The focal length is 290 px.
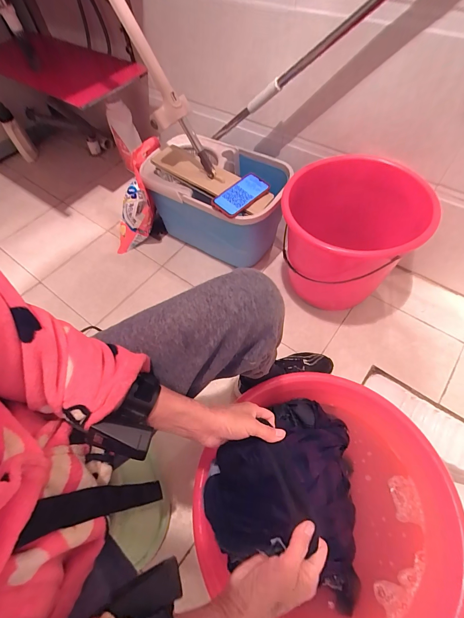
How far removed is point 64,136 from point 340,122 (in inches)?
54.01

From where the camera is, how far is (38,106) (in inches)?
56.06

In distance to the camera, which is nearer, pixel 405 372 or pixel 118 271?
pixel 405 372

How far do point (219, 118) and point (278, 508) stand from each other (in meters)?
1.173

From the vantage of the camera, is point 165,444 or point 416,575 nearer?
point 416,575

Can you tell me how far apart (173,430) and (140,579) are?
147 mm

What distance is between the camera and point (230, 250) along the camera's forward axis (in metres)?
1.019

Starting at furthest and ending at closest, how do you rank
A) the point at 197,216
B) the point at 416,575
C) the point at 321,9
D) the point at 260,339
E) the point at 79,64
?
the point at 79,64, the point at 197,216, the point at 321,9, the point at 416,575, the point at 260,339

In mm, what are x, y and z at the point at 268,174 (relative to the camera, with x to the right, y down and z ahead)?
(117, -433, 949)

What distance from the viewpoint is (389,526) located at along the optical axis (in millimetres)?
577

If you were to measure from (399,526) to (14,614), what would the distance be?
0.626m

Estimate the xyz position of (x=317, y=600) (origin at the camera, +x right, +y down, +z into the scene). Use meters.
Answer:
(0.154, 0.523, 0.529)

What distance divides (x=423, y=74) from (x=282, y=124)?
39.9cm

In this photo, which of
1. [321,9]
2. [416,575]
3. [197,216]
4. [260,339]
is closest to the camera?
[260,339]

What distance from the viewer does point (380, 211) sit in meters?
0.816

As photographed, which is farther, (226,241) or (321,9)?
(226,241)

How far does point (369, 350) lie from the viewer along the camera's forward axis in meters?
0.848

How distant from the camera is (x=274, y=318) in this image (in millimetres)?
372

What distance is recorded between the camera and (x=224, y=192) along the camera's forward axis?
2.642ft

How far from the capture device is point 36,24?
129.6cm

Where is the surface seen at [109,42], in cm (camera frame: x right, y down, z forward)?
(-45.4, -98.9, 109.5)

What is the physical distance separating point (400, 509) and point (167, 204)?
0.989 m

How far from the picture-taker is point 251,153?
0.943m
